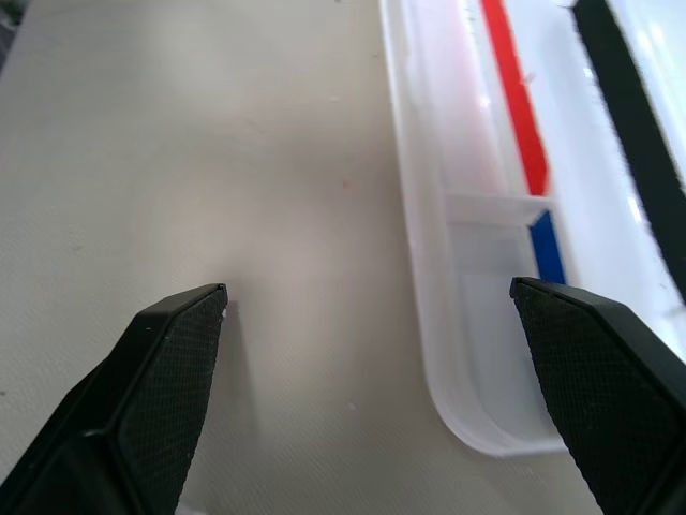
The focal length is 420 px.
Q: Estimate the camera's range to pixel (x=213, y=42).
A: about 13.5 cm
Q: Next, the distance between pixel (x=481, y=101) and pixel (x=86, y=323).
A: about 13.1 cm
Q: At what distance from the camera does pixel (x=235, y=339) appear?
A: about 10.1 cm
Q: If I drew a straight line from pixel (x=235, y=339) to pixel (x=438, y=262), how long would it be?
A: about 5.2 cm
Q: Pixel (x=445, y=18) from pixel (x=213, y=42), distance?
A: about 8.0 cm
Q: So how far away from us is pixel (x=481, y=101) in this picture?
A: about 13.8 cm
